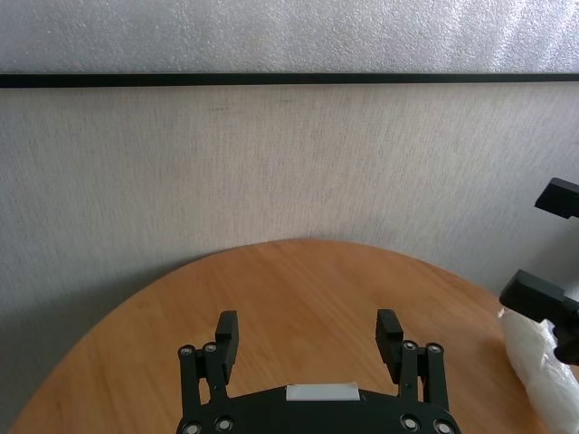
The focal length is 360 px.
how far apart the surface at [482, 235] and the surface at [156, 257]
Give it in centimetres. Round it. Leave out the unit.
64
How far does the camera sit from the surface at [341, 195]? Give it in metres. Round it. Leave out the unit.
0.54
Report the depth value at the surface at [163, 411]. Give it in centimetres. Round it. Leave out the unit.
32
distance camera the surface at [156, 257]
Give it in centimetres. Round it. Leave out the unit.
48
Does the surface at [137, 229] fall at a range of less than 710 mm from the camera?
yes
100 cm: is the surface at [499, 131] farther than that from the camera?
no
